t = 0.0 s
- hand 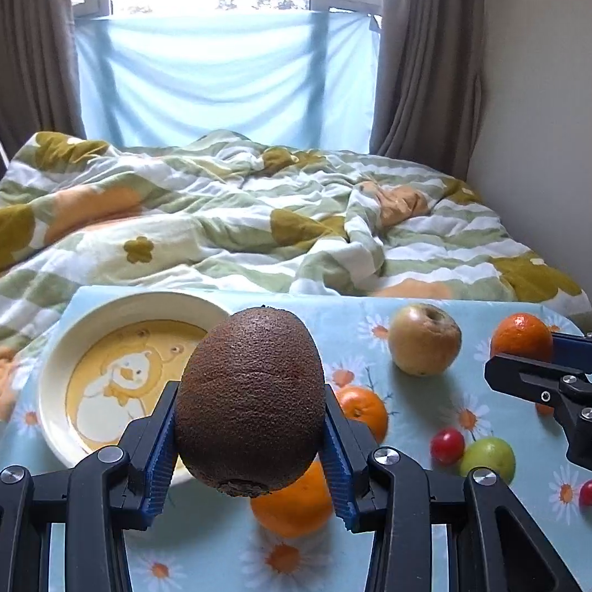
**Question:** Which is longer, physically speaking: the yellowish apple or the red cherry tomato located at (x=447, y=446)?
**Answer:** The yellowish apple.

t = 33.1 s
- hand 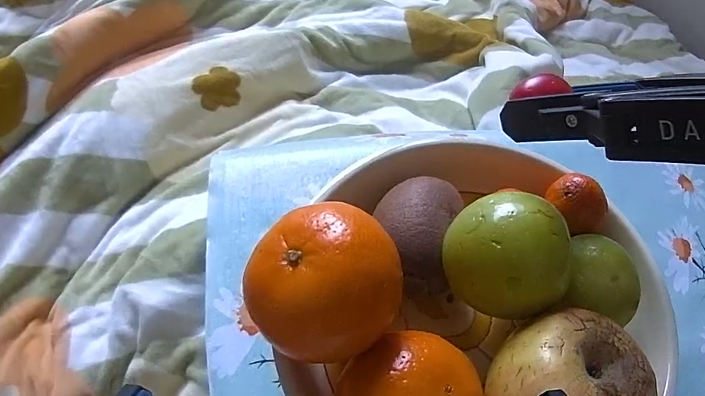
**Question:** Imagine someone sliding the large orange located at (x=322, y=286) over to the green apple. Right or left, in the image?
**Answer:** Right.

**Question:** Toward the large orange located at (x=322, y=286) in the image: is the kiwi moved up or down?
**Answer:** Down.

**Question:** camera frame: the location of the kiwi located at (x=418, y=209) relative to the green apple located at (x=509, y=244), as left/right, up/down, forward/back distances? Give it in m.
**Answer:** Left: 0.028 m, then up: 0.018 m, then forward: 0.042 m.

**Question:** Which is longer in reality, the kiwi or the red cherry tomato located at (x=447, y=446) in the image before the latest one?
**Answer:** The kiwi.

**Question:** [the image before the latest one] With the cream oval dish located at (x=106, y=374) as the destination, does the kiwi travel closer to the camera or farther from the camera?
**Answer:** Farther.

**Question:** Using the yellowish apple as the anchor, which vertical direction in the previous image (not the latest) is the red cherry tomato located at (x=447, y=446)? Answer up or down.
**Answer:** Down.

